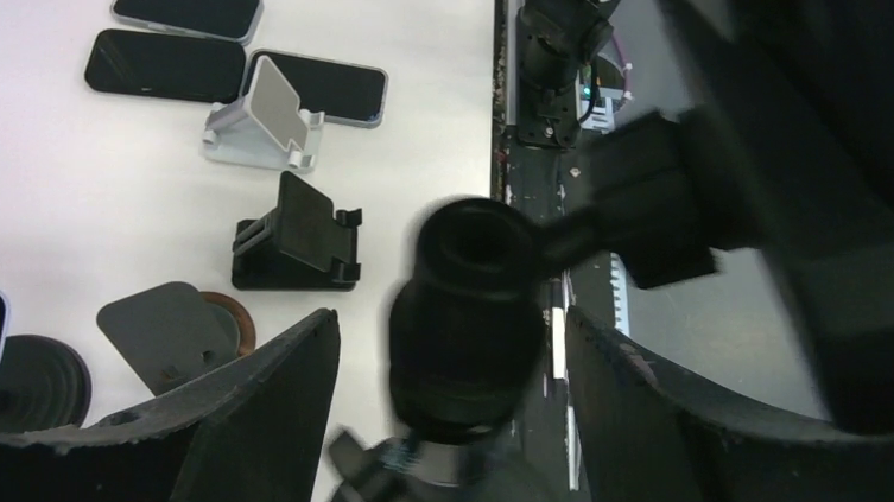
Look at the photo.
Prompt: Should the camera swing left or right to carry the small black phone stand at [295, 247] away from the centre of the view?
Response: right

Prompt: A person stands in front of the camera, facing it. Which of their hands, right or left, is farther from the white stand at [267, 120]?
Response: left

